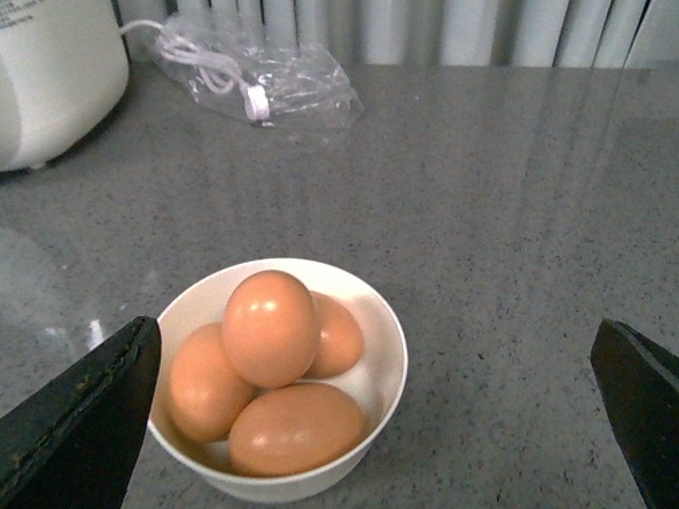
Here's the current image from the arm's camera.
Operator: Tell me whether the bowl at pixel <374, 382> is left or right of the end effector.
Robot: right
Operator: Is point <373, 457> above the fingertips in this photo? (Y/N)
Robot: N
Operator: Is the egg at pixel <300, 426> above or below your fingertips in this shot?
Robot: below
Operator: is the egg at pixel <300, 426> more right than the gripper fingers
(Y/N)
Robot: N
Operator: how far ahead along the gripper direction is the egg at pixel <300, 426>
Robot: approx. 0.066 metres
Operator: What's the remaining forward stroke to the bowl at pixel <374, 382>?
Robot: approx. 0.105 metres
